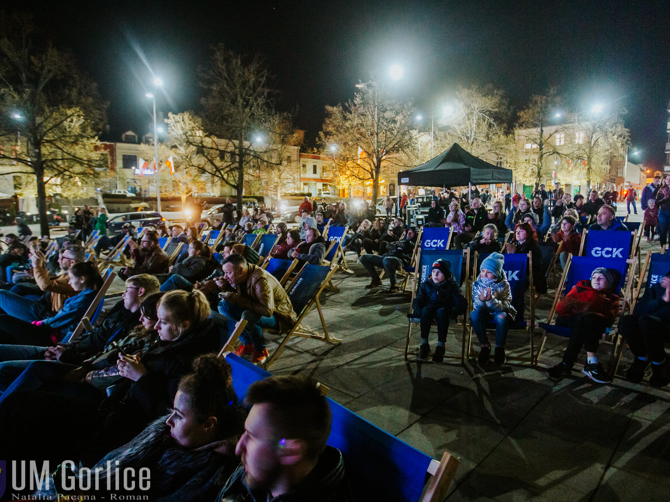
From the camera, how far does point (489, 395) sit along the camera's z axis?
10.7 feet

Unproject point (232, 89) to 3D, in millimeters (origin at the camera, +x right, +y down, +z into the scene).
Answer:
(-5220, -8198, 20776)

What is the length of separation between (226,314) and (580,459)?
3139mm

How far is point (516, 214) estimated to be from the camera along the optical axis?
9.36 meters

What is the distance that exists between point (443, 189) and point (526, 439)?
39.2 ft

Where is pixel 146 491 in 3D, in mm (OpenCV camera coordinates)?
(-716, 913, 1543)

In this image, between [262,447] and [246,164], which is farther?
[246,164]

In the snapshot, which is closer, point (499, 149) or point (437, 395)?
point (437, 395)

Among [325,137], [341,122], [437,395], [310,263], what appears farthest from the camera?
[325,137]

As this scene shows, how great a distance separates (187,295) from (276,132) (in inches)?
861

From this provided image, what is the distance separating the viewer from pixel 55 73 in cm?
1719

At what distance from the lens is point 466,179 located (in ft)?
28.6

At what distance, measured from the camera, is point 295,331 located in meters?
4.77

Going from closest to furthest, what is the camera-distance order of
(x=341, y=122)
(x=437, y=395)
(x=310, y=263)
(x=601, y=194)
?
(x=437, y=395)
(x=310, y=263)
(x=601, y=194)
(x=341, y=122)

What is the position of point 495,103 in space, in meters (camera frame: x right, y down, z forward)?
(11.30, -10.39, 28.31)

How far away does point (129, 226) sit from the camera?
1548 cm

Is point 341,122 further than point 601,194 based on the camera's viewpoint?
Yes

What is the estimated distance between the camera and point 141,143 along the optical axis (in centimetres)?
4889

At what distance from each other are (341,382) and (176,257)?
5.74 meters

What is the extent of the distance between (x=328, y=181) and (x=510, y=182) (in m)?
49.9

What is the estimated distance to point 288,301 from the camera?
4.27 metres

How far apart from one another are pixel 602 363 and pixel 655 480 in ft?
5.98

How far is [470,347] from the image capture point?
3.97 m
